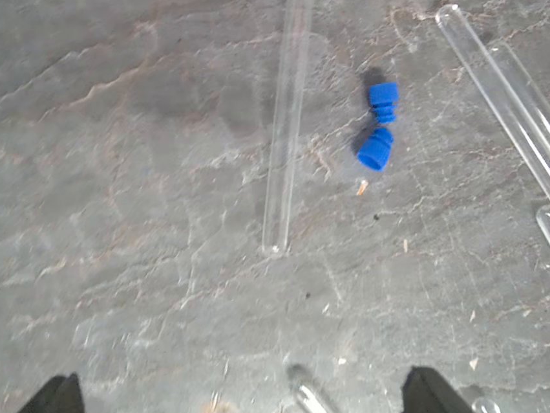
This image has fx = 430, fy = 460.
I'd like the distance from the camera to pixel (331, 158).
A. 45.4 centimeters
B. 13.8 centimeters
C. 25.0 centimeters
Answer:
C
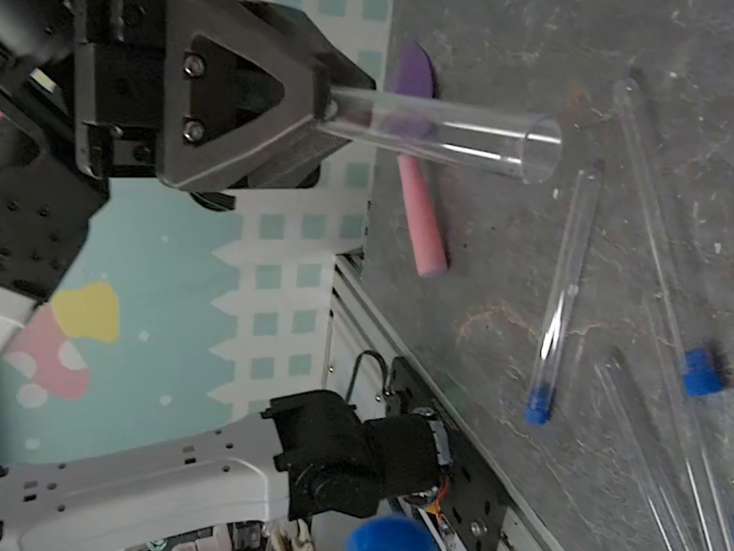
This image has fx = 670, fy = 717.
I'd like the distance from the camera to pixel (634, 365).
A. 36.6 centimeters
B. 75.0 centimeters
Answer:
A
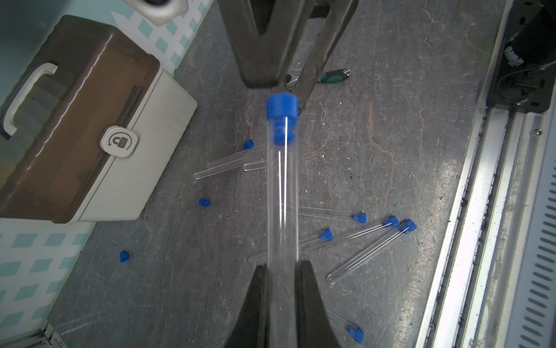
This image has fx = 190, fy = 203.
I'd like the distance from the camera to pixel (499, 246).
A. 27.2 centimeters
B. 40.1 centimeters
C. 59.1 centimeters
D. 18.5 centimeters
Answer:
A
